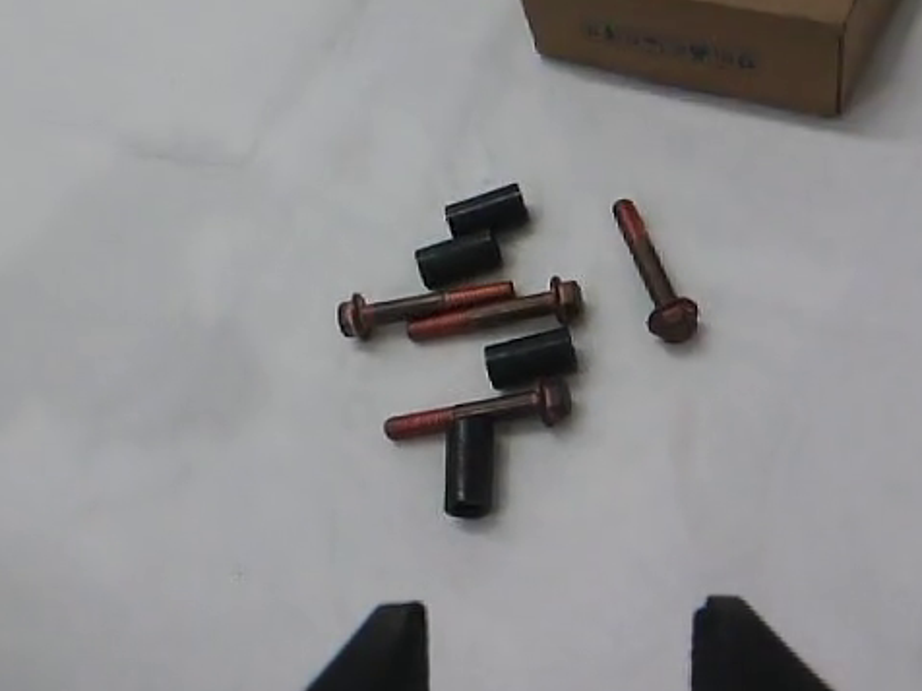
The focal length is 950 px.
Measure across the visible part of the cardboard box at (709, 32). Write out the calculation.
Actual size ≈ 15.0 cm
Endpoints: (533, 32), (880, 32)
Size in the image = 880 - 533 = 347 px
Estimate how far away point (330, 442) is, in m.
0.376
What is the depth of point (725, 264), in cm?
37.7
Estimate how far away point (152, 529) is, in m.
0.373
